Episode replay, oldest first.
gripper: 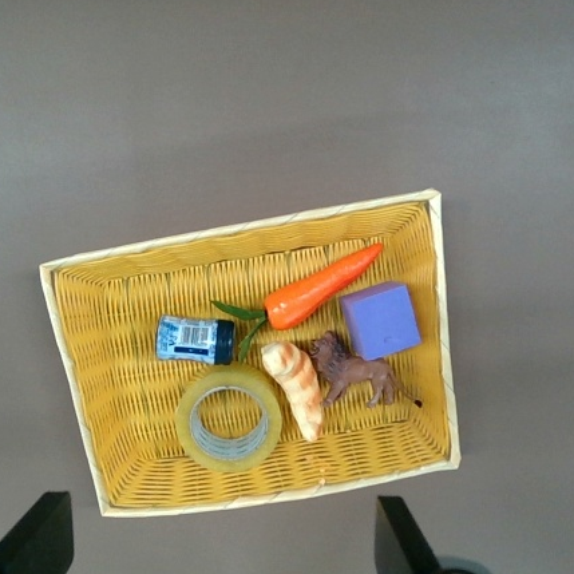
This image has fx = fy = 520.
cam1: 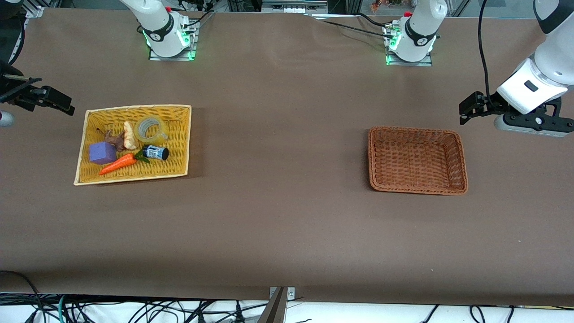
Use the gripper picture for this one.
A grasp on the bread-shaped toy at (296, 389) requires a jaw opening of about 0.039 meters.
